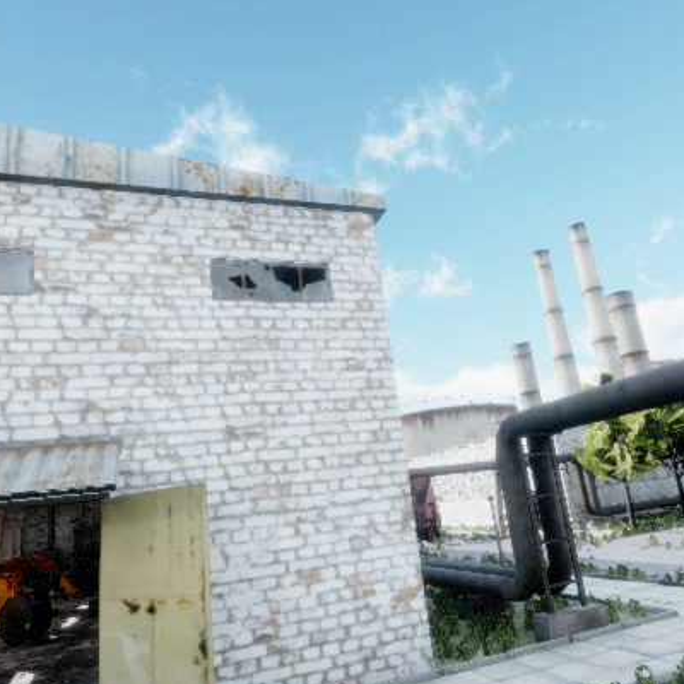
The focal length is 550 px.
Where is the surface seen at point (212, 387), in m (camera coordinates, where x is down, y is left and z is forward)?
(1.00, 2.78, 11.95)

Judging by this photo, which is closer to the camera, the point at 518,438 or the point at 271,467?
the point at 271,467

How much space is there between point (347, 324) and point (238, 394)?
320 centimetres

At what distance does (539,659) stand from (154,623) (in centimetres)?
792

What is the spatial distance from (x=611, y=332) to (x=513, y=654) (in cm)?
5712

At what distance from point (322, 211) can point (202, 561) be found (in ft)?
29.2

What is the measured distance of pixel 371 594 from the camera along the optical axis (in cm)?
1163

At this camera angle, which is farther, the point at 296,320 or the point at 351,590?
the point at 296,320

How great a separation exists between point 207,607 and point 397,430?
19.3 ft

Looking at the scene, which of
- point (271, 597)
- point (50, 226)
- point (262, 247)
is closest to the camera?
point (271, 597)

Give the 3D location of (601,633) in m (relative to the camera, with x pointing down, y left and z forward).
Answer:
(6.86, -6.10, 12.49)

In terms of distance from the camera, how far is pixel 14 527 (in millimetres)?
55544

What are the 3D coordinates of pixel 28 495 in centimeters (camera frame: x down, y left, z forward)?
(280, 569, 1012)

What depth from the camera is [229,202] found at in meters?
13.5

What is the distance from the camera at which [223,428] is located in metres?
11.7

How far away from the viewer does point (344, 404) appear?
503 inches

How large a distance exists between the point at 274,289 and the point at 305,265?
4763 millimetres

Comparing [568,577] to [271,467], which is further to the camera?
[568,577]

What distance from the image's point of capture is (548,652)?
1176 cm

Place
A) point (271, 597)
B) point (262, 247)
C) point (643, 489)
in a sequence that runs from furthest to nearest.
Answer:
point (643, 489), point (262, 247), point (271, 597)

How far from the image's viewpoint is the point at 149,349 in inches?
464

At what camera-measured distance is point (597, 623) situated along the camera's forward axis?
12.6 m

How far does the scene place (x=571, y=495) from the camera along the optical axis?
1491 inches
